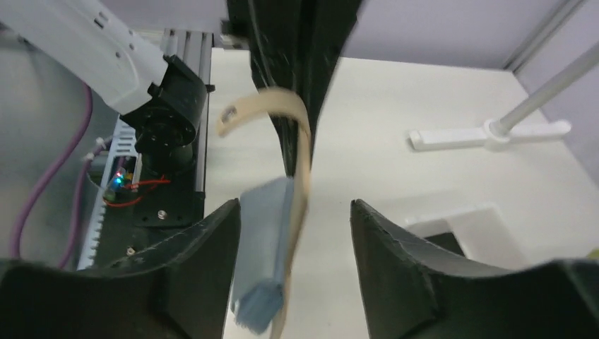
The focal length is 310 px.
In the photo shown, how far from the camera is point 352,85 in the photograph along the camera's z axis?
23.34 inches

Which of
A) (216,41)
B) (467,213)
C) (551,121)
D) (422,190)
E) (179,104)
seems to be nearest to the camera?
(179,104)

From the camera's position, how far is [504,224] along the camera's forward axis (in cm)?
37.8

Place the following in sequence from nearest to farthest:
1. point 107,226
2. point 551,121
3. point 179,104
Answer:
point 179,104 < point 107,226 < point 551,121

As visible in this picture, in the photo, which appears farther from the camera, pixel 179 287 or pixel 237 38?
pixel 237 38

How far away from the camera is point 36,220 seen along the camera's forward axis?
0.353m

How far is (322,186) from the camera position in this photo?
17.80 inches

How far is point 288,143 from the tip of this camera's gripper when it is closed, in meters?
0.046

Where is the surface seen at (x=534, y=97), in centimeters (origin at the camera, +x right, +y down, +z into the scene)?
(37.6, -11.6, 48.1)

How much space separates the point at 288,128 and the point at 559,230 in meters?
0.542

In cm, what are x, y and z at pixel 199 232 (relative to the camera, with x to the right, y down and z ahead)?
(-3.2, 2.0, 10.0)

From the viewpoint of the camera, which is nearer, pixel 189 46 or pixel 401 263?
pixel 401 263

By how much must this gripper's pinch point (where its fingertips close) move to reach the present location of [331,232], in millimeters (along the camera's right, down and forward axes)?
(47, 67, 265)

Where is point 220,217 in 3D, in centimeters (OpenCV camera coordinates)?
(-2.9, 1.8, 11.5)

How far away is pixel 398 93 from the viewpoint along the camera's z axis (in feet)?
1.978

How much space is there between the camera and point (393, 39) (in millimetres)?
666

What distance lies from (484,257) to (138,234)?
44.9 cm

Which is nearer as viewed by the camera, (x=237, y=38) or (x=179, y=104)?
(x=237, y=38)

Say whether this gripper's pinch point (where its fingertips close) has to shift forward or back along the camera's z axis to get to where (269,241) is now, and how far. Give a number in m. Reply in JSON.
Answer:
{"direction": "forward", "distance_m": 0.031}

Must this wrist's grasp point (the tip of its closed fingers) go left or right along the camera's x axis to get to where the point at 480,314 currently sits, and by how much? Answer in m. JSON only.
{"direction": "right", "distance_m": 0.031}

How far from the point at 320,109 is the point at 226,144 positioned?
317 mm

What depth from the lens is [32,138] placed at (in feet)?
1.346

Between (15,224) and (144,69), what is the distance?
24.7 centimetres

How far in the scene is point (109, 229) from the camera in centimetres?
35.8

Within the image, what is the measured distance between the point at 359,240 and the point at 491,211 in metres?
0.349

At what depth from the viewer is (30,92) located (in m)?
0.450

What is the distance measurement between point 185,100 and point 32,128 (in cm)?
26.9
